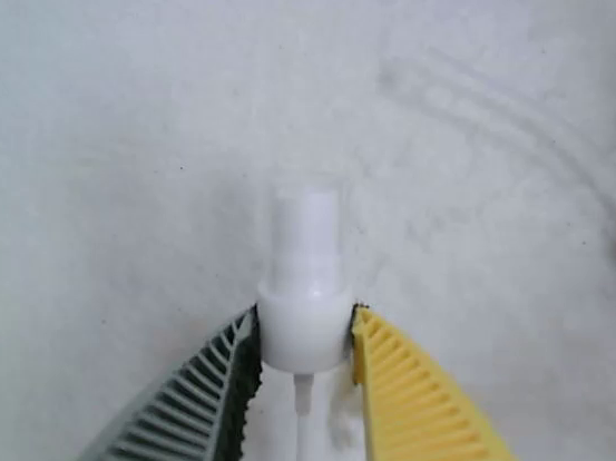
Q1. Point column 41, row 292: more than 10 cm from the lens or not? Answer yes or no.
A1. Yes

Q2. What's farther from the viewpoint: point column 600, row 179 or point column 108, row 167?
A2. Point column 108, row 167

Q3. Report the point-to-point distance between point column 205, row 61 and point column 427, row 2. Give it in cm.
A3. 9.2 cm

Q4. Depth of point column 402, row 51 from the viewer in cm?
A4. 19.4 cm

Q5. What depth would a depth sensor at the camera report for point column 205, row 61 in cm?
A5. 21.3 cm

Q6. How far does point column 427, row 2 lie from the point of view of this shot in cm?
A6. 19.8 cm

